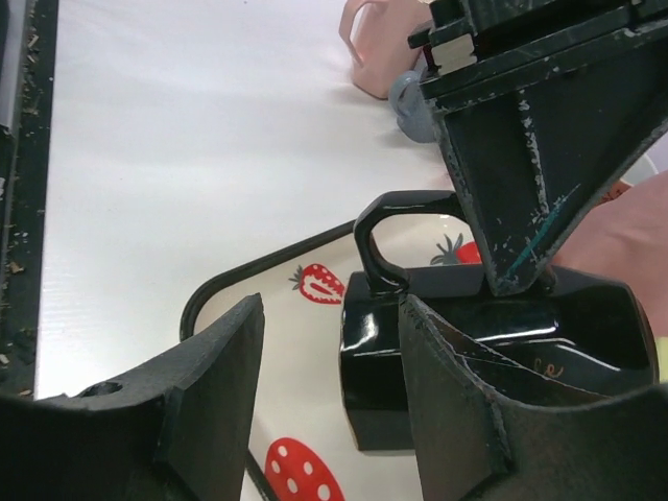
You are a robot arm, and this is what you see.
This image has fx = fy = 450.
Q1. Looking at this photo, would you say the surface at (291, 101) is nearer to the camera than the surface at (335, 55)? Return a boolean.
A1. True

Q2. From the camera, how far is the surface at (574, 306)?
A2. 0.163 meters

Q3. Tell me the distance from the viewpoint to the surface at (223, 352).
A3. 0.095 meters

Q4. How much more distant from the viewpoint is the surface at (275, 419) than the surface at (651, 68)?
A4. 0.137 meters

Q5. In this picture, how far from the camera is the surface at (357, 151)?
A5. 0.419 meters

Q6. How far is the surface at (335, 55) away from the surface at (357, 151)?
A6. 0.154 meters

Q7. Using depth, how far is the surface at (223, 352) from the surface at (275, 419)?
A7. 0.173 meters

